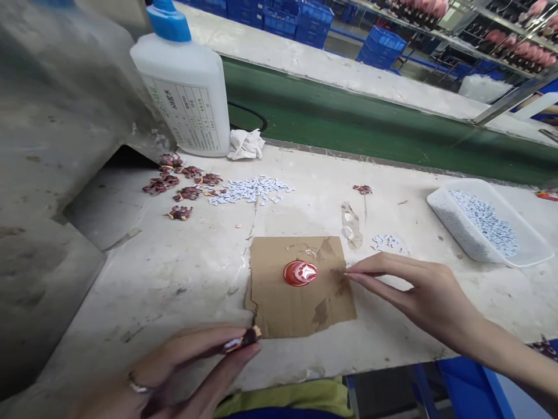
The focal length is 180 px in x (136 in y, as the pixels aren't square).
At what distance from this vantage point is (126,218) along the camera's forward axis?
0.234 meters

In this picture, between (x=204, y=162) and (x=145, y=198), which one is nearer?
(x=145, y=198)

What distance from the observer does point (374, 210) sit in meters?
0.305

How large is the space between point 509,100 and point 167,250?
3.868 feet

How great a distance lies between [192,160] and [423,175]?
0.479 m

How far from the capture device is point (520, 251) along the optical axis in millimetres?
286

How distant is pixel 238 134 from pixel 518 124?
1.625 metres

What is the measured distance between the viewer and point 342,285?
0.224 m

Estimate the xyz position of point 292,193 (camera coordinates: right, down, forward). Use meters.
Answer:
(0.023, -0.035, 0.293)

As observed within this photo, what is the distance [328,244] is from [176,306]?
19.5 centimetres

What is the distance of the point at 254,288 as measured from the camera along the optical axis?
209 millimetres

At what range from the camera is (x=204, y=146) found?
275mm

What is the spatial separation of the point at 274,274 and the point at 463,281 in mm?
313

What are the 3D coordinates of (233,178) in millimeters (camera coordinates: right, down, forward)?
(-67, -62, 288)

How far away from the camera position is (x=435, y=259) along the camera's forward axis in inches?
10.69

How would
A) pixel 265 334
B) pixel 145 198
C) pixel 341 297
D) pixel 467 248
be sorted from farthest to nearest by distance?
pixel 467 248 → pixel 145 198 → pixel 341 297 → pixel 265 334

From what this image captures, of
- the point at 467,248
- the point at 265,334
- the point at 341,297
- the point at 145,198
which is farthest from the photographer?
the point at 467,248

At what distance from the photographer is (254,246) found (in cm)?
23.9

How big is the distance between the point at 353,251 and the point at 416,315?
0.115 meters

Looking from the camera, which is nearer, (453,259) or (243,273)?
(243,273)

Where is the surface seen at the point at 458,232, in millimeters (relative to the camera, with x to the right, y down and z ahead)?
(328, 56, 292)

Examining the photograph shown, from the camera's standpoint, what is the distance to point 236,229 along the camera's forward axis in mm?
248
